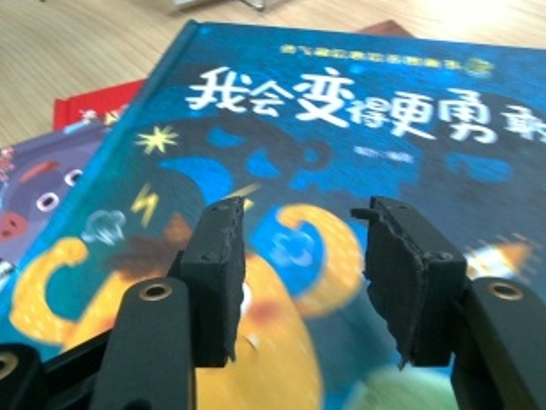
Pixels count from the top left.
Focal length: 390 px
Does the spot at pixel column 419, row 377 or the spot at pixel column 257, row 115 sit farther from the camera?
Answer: The spot at pixel column 257, row 115.
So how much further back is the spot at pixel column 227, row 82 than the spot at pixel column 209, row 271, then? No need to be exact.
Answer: 123 millimeters.
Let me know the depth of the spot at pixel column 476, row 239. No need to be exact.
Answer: 133 millimeters.
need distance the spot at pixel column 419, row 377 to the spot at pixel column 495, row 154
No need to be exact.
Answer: 97 millimeters.
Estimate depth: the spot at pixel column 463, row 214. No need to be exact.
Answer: 140 millimeters.
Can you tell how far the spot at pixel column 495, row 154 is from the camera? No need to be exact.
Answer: 155 millimeters.
